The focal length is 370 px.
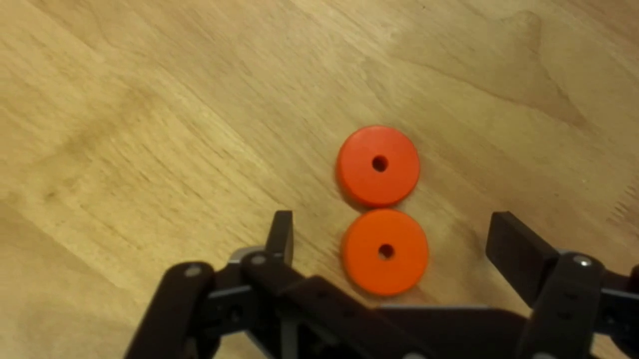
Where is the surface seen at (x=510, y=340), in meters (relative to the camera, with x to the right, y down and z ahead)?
(0.044, 0.037, 0.084)

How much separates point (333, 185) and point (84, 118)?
0.117 meters

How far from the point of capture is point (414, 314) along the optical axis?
3.69 inches

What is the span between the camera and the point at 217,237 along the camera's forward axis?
0.533 feet

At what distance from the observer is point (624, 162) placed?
0.585 ft

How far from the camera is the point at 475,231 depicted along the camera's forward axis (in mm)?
170

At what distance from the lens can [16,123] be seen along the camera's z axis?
16.4 centimetres

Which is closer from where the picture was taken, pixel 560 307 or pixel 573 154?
pixel 560 307

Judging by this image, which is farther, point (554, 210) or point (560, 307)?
point (554, 210)

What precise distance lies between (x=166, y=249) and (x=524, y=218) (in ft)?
0.538

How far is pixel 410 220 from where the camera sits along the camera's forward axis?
15.8 centimetres

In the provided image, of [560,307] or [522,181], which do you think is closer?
[560,307]

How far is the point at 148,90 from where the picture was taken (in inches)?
6.66

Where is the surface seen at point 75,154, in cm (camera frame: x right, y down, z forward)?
(-11.0, -1.2, 16.3)

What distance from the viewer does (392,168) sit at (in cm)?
16.1

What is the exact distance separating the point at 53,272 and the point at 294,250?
10.3 centimetres

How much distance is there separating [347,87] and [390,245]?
0.077 metres

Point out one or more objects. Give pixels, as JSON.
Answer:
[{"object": "red ring", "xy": [359, 167]}]
